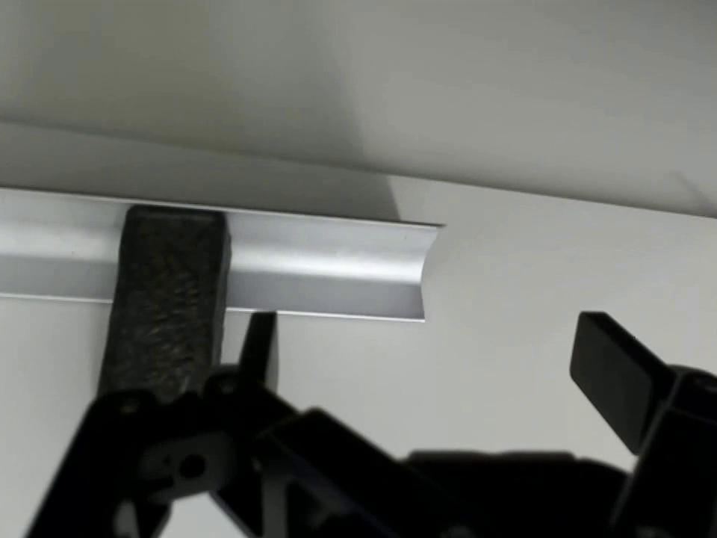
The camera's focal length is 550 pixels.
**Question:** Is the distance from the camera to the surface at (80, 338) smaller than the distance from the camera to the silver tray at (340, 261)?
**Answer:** Yes

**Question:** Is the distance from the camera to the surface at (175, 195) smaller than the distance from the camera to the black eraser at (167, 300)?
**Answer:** No

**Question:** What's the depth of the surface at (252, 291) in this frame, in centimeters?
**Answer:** 31.2 cm

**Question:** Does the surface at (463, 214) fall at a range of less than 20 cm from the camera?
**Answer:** No

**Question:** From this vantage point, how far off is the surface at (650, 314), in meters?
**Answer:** 0.367 m

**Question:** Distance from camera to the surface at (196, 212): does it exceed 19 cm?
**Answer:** Yes

